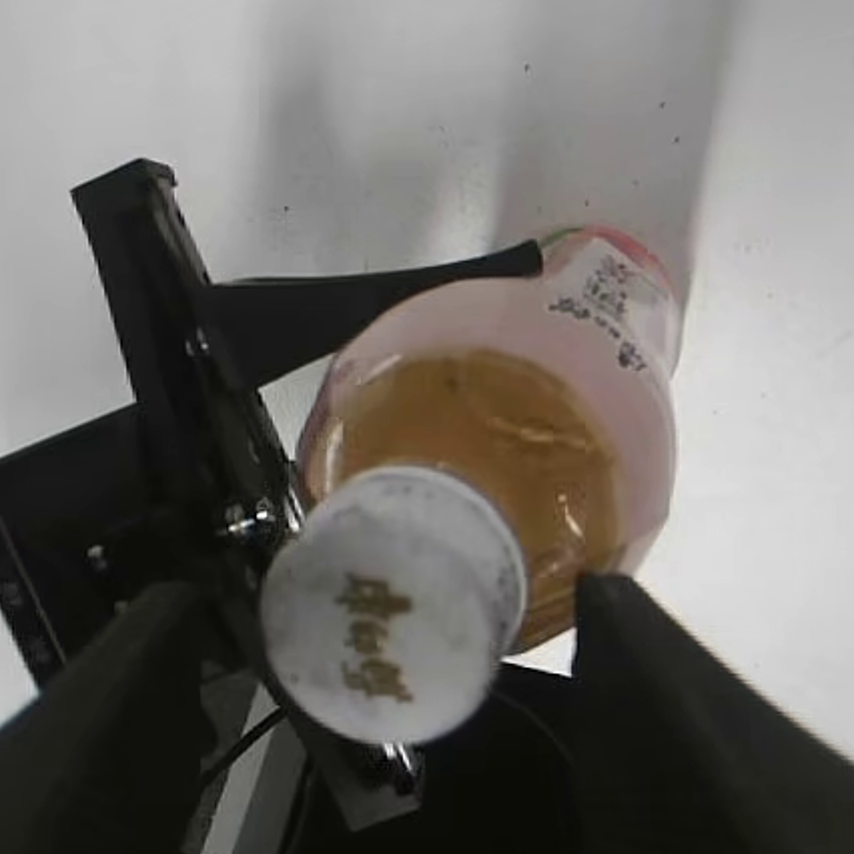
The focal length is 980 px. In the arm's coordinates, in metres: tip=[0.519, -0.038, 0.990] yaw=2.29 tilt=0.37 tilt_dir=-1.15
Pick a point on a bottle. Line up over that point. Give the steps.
Bottle: at (488, 440)
Where the gripper would land: (388, 651)
Offset right in the image ≈ 0.007 m
Offset up in the image ≈ 0.022 m
Image right, in the arm's axes = (cos(yaw), sin(yaw)) = (cos(2.29), sin(2.29)) = (-0.659, 0.752)
Image up, in the arm's axes = (-sin(yaw), cos(yaw)) = (-0.752, -0.659)
Move = offset right × image right + offset up × image up = 0.007 × (-0.659, 0.752) + 0.022 × (-0.752, -0.659) = (-0.021, -0.009) m
Goal = tip + move = (0.519, -0.038) + (-0.021, -0.009) = (0.498, -0.047) m
Distance to move = √((-0.021)² + (-0.009)²) = 0.023 m
Lined up already (within 0.02 m)? 0.023 ≥ 0.02, so no
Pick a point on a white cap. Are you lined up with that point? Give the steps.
White cap: at (395, 602)
Where the gripper would land: (388, 651)
Offset right in the image ≈ 0.006 m
Offset up in the image ≈ 0.015 m
Image right, in the arm's axes = (cos(yaw), sin(yaw)) = (cos(2.29), sin(2.29)) = (-0.659, 0.752)
Image up, in the arm's axes = (-sin(yaw), cos(yaw)) = (-0.752, -0.659)
Move = offset right × image right + offset up × image up = 0.006 × (-0.659, 0.752) + 0.015 × (-0.752, -0.659) = (-0.015, -0.005) m
Goal = tip + move = (0.519, -0.038) + (-0.015, -0.005) = (0.504, -0.043) m
Distance to move = √((-0.015)² + (-0.005)²) = 0.016 m
Lined up (within 0.02 m)? 0.016 < 0.02, so yes
